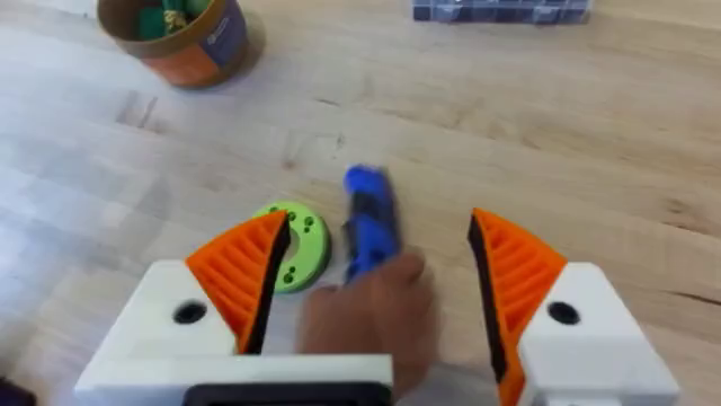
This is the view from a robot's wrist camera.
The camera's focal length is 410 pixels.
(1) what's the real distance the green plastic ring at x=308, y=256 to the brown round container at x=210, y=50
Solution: roughly 211 millimeters
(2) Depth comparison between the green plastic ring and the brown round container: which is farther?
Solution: the brown round container
